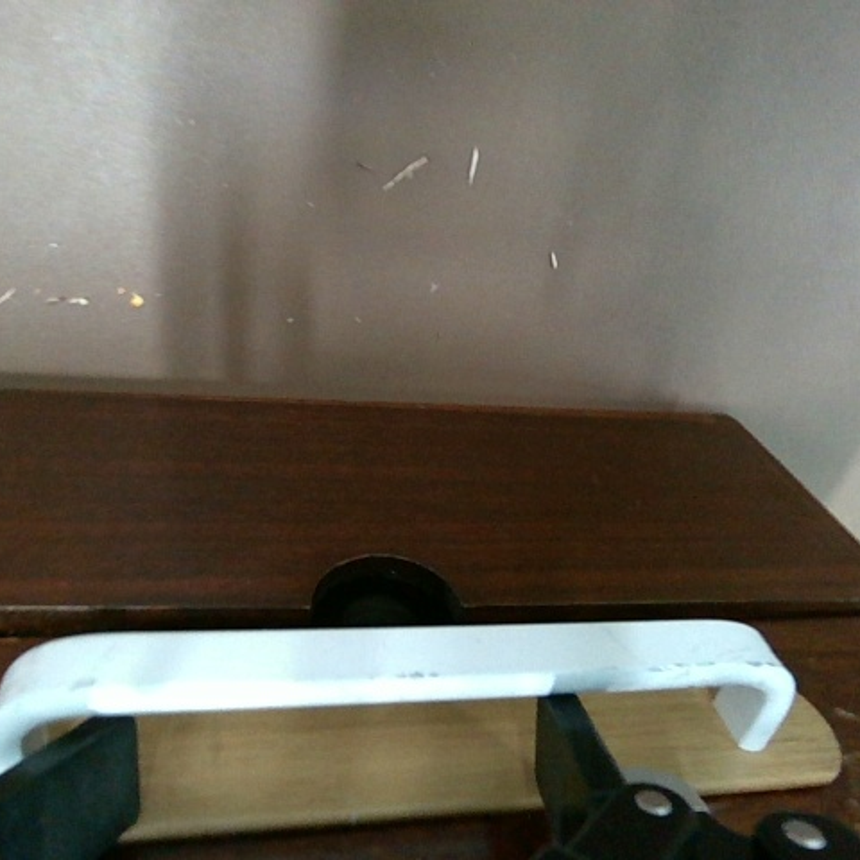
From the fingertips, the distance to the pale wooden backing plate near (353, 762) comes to 22 millimetres.
